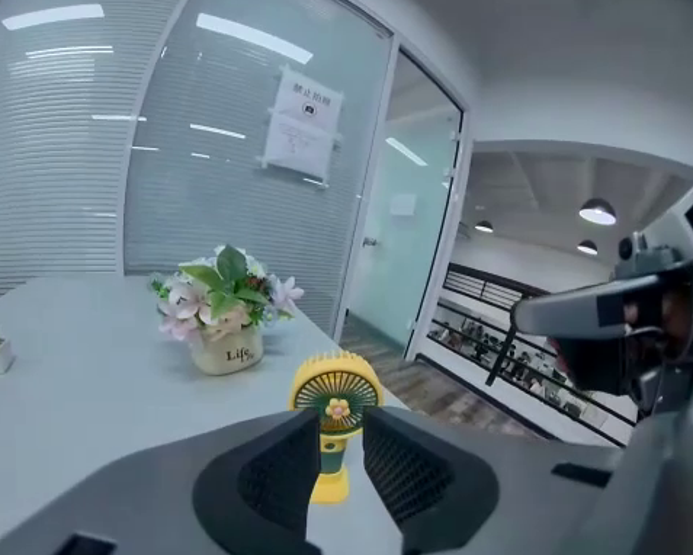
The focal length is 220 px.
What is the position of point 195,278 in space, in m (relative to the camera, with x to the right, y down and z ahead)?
(-0.171, -0.003, 0.219)

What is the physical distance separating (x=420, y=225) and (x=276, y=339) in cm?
185.4

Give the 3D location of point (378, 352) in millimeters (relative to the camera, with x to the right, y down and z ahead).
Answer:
(314, 722, 2025)

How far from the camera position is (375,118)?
3.683 feet

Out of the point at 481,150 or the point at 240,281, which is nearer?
the point at 240,281

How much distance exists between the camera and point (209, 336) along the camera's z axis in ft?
0.886

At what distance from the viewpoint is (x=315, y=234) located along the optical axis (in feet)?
3.598

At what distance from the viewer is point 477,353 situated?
80.13 inches

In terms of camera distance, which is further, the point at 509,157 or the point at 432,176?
the point at 509,157

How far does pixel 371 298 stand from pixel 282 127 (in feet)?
6.102

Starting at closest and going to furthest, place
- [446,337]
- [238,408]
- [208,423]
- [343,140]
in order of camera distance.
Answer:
[208,423] → [238,408] → [343,140] → [446,337]

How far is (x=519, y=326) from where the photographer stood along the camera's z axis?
0.129 meters

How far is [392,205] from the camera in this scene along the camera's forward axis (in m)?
2.210

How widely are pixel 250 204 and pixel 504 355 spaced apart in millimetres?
2002

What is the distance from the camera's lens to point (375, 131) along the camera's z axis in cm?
113.4

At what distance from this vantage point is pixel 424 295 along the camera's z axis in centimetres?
191.8

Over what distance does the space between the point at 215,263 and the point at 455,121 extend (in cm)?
232.7

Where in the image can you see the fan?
(334, 390)
